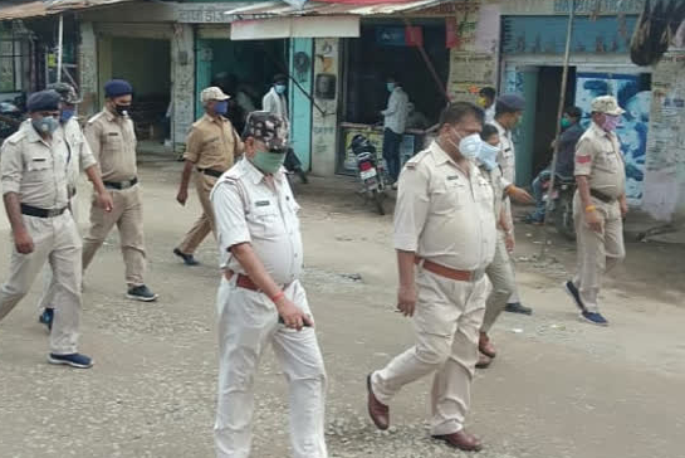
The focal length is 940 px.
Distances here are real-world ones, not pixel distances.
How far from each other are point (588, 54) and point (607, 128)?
5.11 metres

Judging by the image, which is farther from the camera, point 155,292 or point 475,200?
point 155,292

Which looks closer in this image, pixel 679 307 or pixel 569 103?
pixel 679 307

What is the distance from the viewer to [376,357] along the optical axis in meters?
6.42

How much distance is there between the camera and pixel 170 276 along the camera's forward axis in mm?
8722

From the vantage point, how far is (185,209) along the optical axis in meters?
12.4

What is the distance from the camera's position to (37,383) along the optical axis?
5650 millimetres

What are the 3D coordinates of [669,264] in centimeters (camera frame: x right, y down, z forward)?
(339, 37, 987)

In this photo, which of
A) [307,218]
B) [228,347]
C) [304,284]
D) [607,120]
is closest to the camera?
[228,347]

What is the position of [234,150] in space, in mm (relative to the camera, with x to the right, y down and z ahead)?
(-1019, -741, 8869)

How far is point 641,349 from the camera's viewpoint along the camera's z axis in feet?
22.7

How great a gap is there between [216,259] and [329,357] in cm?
333

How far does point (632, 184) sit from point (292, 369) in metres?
8.78

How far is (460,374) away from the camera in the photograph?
4846mm

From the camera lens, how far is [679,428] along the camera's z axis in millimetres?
5327

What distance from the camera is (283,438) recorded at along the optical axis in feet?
16.1

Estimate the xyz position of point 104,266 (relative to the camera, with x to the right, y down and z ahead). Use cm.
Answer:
(-226, 35, 893)

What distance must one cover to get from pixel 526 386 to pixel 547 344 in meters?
1.08

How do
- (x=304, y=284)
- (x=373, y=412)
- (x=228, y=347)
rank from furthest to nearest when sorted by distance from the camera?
(x=304, y=284), (x=373, y=412), (x=228, y=347)

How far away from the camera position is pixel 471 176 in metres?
4.90

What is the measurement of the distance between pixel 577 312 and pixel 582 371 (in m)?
1.74

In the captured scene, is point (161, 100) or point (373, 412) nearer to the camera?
point (373, 412)

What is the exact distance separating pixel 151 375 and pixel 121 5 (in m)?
13.4
